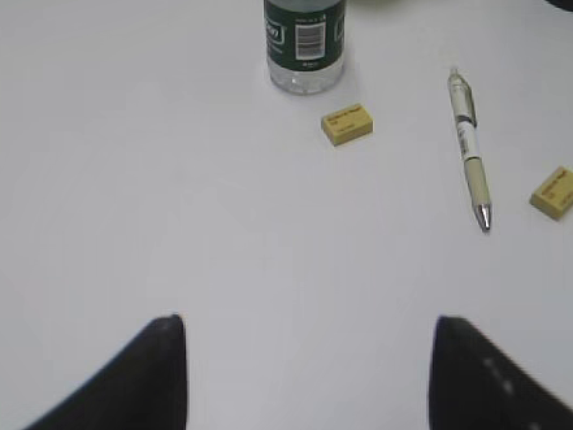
what is distance of the spot at pixel (412, 221) to the camera
410 mm
Tell me how far into the scene the spot at pixel (283, 412) sits, measured from the camera.
342 mm
The spot at pixel (412, 221) is how far from the spot at pixel (116, 108)?
236 mm
Which is closer to the camera if you compare the spot at pixel (224, 198) and the spot at pixel (34, 43)?
the spot at pixel (224, 198)
How much greater is the camera distance to the spot at pixel (116, 108) than to the spot at pixel (66, 334)?
107 mm
